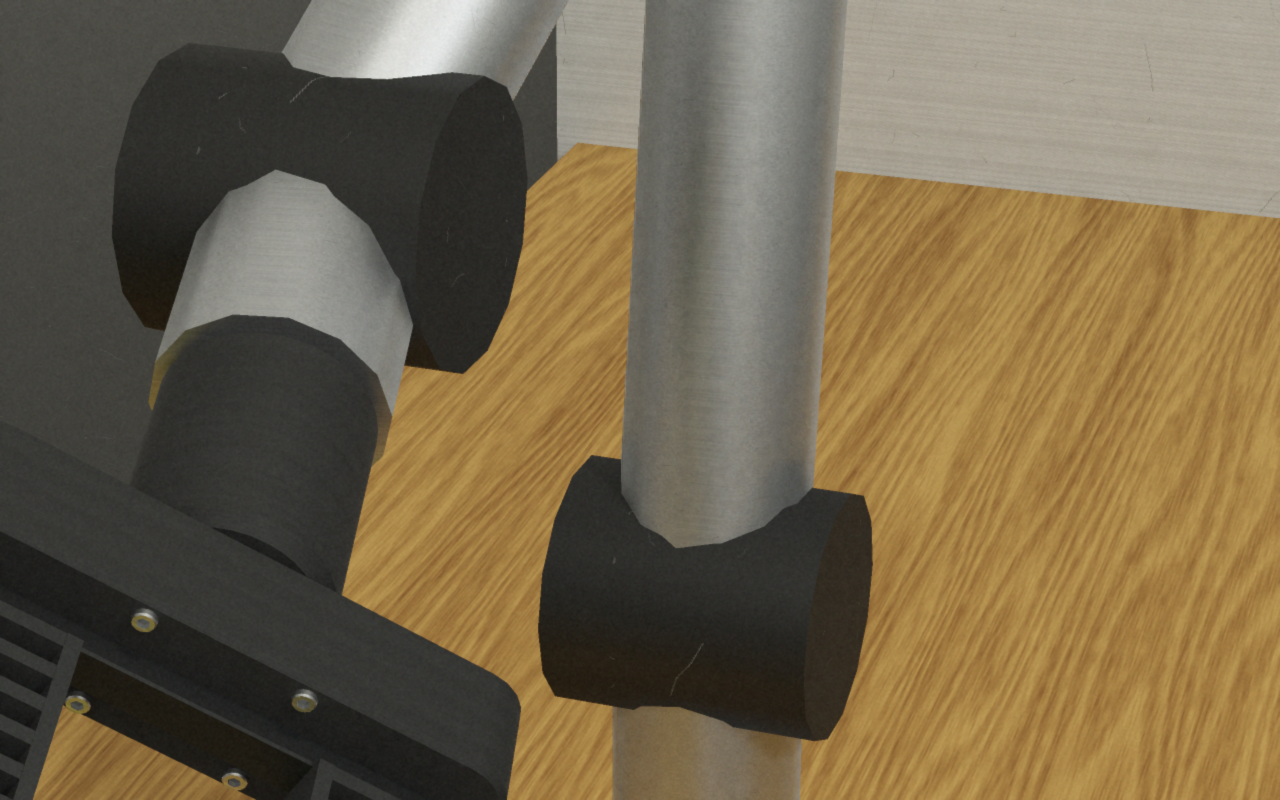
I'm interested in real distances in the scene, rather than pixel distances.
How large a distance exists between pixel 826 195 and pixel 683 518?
0.296 ft

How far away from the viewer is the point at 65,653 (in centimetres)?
57.3

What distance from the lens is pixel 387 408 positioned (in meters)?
0.65

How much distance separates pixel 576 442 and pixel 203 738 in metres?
0.79

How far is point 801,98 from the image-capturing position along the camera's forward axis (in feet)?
2.57

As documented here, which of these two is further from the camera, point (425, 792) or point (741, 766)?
point (741, 766)

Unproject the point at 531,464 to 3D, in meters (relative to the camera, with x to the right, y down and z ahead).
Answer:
(-0.047, 0.028, 1.358)

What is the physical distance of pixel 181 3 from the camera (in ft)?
14.70

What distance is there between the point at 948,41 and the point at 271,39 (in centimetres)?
276.0

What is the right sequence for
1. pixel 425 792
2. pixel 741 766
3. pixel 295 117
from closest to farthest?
pixel 425 792 → pixel 295 117 → pixel 741 766

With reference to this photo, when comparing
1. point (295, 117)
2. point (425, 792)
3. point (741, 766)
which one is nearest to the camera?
point (425, 792)

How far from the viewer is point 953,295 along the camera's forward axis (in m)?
1.54

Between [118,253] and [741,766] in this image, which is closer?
[118,253]

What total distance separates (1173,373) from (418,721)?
90.7 centimetres

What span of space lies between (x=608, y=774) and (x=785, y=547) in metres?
0.33

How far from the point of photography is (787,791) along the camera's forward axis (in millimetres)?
847

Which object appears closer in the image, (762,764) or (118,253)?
(118,253)

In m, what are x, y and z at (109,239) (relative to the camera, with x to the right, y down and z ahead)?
(-0.607, -0.184, 3.607)

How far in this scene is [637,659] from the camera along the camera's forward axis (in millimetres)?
815

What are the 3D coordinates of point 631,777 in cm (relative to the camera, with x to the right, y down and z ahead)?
(-0.2, 10.1, 84.4)

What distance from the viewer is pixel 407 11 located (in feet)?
2.28

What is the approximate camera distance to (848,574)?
2.728 feet

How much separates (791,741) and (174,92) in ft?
0.85
